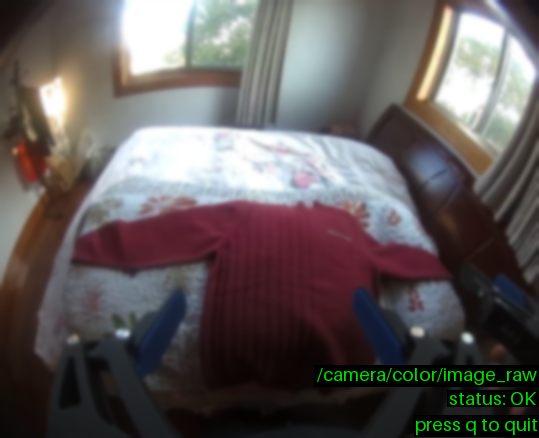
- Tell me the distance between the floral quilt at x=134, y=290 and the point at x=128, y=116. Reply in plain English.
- The Euclidean distance from the floral quilt at x=134, y=290 to the point at x=128, y=116 measures 2.248 meters.
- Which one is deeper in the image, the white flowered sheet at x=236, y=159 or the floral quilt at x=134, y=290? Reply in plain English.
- From the camera's viewpoint, the farther of the floral quilt at x=134, y=290 and the white flowered sheet at x=236, y=159 is the white flowered sheet.
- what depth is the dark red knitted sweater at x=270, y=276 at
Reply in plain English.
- From the lens, the dark red knitted sweater at x=270, y=276 is about 0.444 meters away.
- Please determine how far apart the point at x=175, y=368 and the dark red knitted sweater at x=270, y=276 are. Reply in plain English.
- The segment joining the point at x=175, y=368 and the dark red knitted sweater at x=270, y=276 has a length of 0.317 meters.
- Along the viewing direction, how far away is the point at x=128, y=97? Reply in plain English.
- From where the picture was taken, the point at x=128, y=97 is about 1.478 meters away.
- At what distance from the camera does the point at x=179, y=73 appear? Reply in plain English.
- The estimated depth of the point at x=179, y=73 from the camera is 1.509 meters.
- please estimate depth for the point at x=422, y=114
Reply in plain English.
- From the lens, the point at x=422, y=114 is about 1.065 meters away.
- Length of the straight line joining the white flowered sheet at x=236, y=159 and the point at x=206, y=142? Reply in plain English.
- The direct distance between the white flowered sheet at x=236, y=159 and the point at x=206, y=142 works out to 0.284 meters.
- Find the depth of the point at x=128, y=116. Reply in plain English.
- The distance from the camera to the point at x=128, y=116 comes out to 1.636 meters.
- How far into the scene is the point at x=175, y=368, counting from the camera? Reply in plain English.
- The camera is separated from the point at x=175, y=368 by 0.358 meters.
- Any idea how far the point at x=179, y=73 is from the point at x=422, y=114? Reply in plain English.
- The point at x=179, y=73 and the point at x=422, y=114 are 2.239 meters apart.
